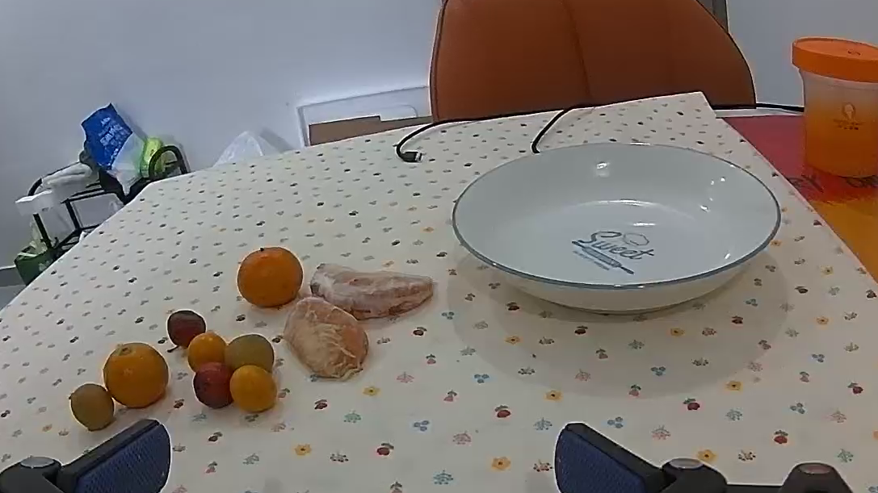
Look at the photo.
Pushing the small orange round fruit at x=268, y=271 away from the orange-lidded cup: left or right, camera view? left
If a scanner read this picture from top to bottom, which of the orange-lidded cup or the small orange round fruit at x=268, y=271 would get scanned last? the small orange round fruit
From the camera's view, which side of the small orange round fruit at x=268, y=271 faces away from the orange-lidded cup, right or left, so a sideways reach there won't hit the orange-lidded cup? left
